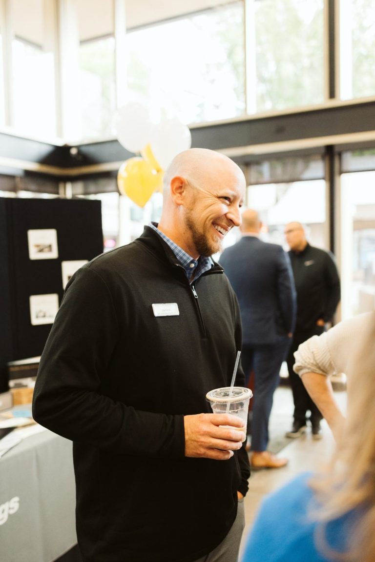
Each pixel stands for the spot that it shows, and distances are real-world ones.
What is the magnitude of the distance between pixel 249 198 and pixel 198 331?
5.08m

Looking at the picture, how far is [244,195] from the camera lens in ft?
4.51

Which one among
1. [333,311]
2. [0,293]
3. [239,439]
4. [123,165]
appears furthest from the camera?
[123,165]

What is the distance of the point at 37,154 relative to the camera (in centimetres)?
729

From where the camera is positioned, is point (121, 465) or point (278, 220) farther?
point (278, 220)

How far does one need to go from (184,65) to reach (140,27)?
3.24 feet

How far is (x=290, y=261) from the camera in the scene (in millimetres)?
4395

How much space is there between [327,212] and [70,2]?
5.05 m

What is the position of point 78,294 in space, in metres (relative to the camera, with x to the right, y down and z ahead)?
(-0.25, 0.03, 1.12)

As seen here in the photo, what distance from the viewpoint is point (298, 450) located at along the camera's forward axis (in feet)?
12.3

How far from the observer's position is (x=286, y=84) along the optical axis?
5.87 m

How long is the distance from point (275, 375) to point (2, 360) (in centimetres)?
195

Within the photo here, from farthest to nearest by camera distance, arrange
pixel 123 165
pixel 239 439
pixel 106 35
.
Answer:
pixel 106 35 > pixel 123 165 > pixel 239 439

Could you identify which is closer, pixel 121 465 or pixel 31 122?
pixel 121 465

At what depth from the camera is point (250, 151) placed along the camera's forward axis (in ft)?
19.6

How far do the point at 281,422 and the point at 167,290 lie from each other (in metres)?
3.64

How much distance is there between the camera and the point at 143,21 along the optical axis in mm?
6883

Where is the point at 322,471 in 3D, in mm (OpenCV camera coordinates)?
(173, 245, 628)

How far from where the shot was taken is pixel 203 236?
1306 millimetres

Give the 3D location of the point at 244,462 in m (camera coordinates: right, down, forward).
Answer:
(0.17, 0.53, 1.43)

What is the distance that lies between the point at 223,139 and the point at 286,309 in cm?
332

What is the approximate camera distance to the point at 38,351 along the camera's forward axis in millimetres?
2783

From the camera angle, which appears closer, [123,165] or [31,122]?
[123,165]
